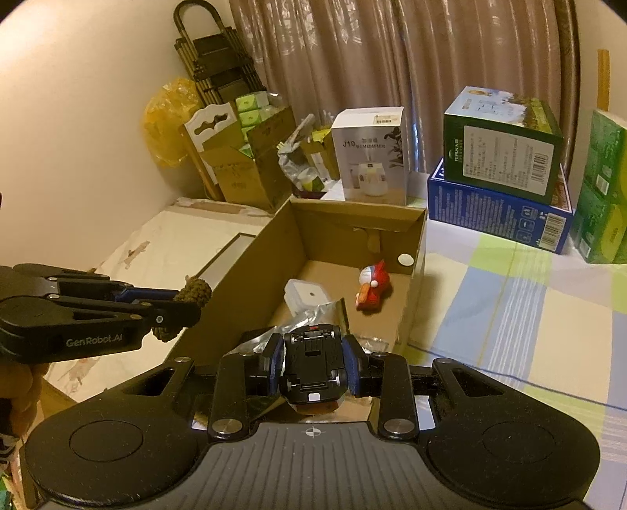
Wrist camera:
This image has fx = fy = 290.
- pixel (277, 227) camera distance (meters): 0.431
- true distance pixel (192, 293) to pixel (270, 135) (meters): 1.144
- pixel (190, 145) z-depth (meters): 1.250
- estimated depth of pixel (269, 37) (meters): 1.364
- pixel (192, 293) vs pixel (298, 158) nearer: pixel (192, 293)
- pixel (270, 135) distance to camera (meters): 1.173
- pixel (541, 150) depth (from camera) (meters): 0.313
